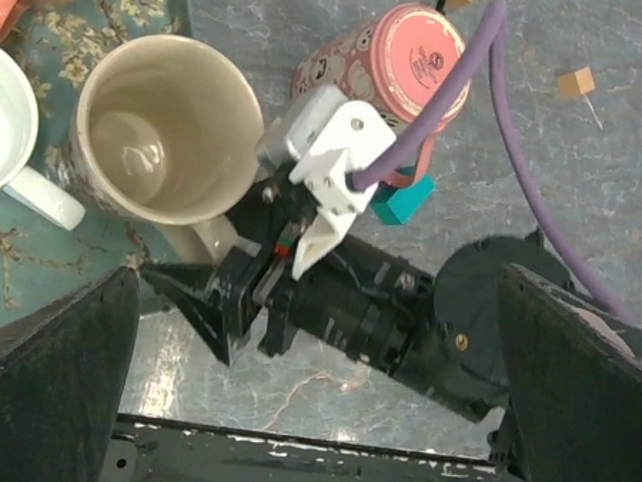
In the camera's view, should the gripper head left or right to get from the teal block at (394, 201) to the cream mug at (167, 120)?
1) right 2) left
2)
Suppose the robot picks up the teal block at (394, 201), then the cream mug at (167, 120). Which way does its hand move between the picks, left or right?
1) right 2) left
2)
